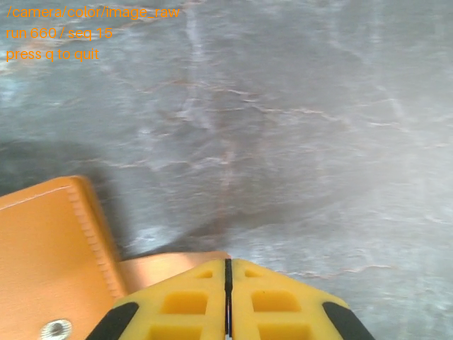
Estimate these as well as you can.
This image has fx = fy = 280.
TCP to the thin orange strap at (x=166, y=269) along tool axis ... 2cm
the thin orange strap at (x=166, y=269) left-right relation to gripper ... left
